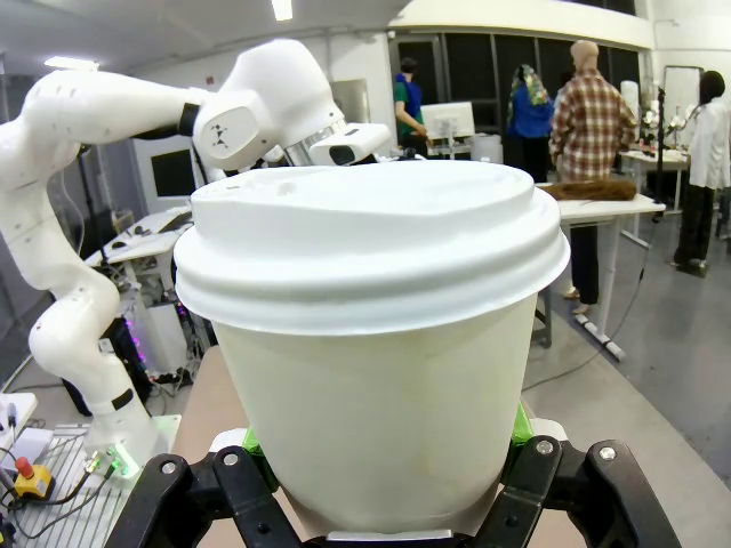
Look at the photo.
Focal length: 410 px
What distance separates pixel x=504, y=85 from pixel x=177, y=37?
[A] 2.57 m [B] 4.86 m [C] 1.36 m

B

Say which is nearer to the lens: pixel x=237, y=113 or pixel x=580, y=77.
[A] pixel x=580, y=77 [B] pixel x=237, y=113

B

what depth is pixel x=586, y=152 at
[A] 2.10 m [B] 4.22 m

A

